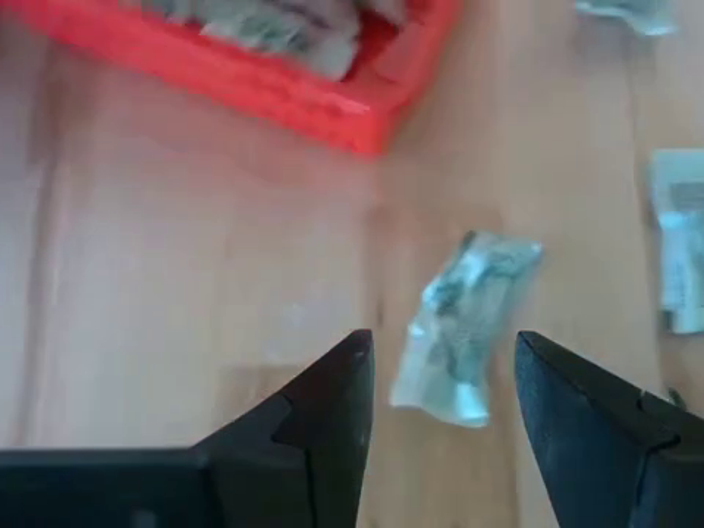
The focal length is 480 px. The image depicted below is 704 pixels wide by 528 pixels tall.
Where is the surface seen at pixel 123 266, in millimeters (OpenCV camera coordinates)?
(-69, 1, 153)

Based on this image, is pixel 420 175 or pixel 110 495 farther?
pixel 420 175

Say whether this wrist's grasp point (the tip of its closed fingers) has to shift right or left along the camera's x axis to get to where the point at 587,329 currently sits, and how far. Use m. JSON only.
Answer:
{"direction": "right", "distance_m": 0.047}

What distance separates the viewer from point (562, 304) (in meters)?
0.14

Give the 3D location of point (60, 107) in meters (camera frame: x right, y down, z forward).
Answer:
(-0.096, -0.052, 0.167)

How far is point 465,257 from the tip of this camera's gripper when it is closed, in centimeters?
3.7

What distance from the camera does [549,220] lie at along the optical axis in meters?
0.14

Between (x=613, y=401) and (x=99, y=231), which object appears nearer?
(x=613, y=401)

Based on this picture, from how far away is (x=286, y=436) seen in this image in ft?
0.20

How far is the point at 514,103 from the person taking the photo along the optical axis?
0.15 metres

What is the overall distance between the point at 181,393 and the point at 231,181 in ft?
0.22

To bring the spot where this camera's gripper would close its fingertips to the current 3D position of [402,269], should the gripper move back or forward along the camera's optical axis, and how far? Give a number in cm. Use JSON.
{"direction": "forward", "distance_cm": 3.5}

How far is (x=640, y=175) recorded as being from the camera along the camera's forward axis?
0.14 meters

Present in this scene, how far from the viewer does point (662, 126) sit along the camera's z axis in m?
0.14

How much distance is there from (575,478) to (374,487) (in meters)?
0.07

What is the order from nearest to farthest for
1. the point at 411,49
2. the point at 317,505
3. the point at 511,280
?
the point at 317,505 < the point at 511,280 < the point at 411,49

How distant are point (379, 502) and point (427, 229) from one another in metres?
0.08

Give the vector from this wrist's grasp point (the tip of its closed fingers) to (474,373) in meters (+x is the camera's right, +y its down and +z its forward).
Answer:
(0.011, 0.010, 0.018)

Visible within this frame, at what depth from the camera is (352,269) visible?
0.14 meters

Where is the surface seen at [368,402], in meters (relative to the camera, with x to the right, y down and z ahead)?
(0.003, 0.027, 0.092)

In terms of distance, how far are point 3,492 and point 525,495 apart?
0.12 meters

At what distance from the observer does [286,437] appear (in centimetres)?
6.1

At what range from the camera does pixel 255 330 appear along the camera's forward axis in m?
0.14

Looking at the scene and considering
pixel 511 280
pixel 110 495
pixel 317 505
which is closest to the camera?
pixel 110 495

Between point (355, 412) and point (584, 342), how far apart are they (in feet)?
0.28

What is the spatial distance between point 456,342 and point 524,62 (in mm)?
96
